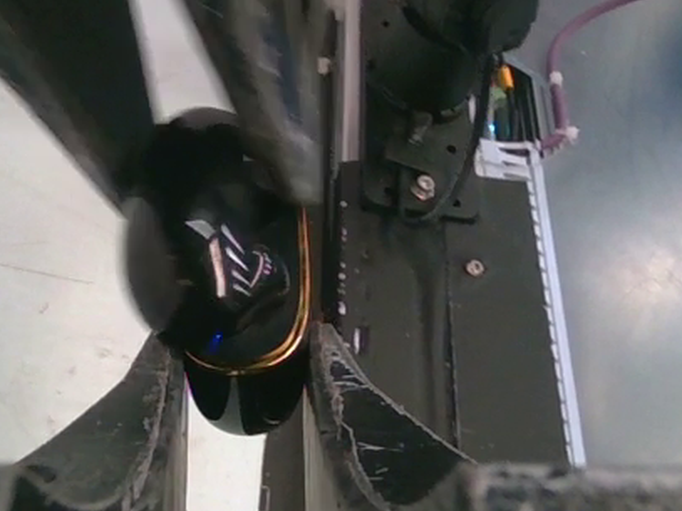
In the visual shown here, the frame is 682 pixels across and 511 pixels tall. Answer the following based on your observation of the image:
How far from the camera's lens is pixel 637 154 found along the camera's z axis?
50.2 centimetres

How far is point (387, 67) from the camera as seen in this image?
1.426ft

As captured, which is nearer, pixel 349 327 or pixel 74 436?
pixel 74 436

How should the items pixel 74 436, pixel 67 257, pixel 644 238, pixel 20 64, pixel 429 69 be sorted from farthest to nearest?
1. pixel 644 238
2. pixel 429 69
3. pixel 67 257
4. pixel 20 64
5. pixel 74 436

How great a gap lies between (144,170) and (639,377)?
0.352 m

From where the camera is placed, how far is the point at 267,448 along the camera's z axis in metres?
0.340

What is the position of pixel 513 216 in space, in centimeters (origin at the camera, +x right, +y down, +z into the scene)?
(10.1, -2.3, 44.1)

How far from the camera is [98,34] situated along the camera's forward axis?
0.129 m

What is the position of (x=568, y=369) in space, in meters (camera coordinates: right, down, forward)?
(0.120, 0.060, 0.396)

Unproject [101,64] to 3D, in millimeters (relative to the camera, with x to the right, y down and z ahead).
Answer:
(-44, -35, 129)

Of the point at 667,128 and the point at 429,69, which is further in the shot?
the point at 667,128

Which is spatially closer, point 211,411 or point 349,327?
point 211,411

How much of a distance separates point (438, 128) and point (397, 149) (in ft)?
0.130

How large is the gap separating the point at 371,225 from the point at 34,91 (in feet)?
1.001

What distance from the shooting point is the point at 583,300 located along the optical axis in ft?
1.399

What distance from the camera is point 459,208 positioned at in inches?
16.80

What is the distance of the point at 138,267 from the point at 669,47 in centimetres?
56.0

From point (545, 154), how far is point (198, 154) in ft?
1.256

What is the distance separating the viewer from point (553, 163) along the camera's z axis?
18.81 inches

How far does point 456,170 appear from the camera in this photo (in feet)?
1.428

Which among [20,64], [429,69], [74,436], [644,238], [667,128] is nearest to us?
[74,436]

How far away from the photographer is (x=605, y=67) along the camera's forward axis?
54.2 centimetres

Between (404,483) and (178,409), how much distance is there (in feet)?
0.136
